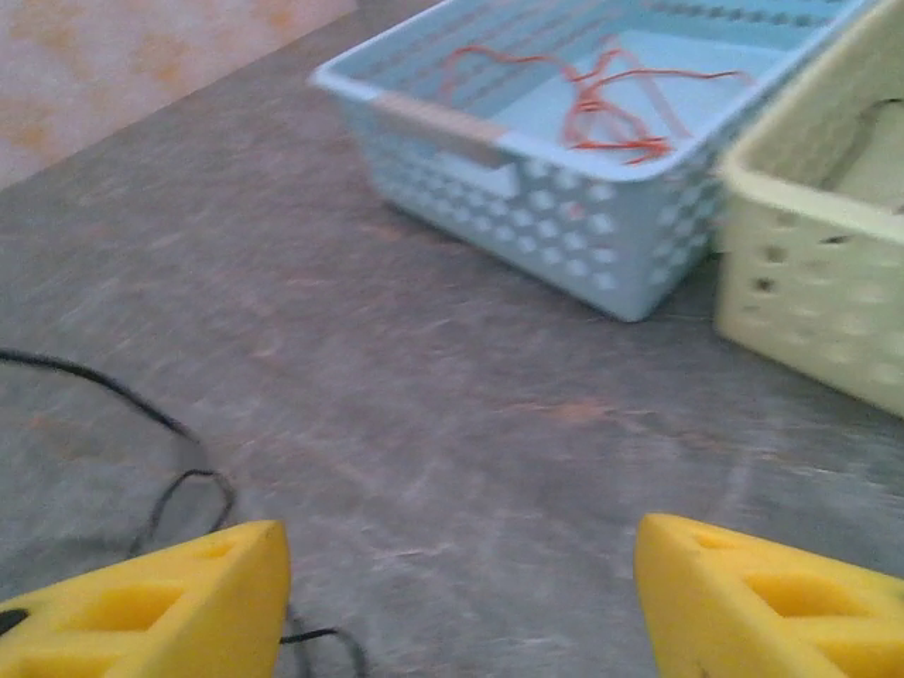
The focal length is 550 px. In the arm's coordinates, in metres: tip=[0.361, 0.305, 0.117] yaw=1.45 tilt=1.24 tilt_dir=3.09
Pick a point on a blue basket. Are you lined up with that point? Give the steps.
Blue basket: at (466, 134)
Where the gripper would land if it went straight down: below the image
Gap right in the image ≈ 0.001 m
Gap up in the image ≈ 0.165 m
Image right, in the arm's axes = (cos(yaw), sin(yaw)) = (cos(1.45), sin(1.45)) = (0.121, 0.993)
Image up, in the arm's axes = (-sin(yaw), cos(yaw)) = (-0.993, 0.121)
Move = gap right · image right + gap up · image up = 0.001 · (0.121, 0.993) + 0.165 · (-0.993, 0.121) = (-0.164, 0.021) m
New position = tip + move = (0.361, 0.305) + (-0.164, 0.021) = (0.197, 0.326) m
Distance to move = √((-0.164)² + 0.021²) = 0.165 m
Lined up (within 0.02 m)? 0.165 ≥ 0.02, so no
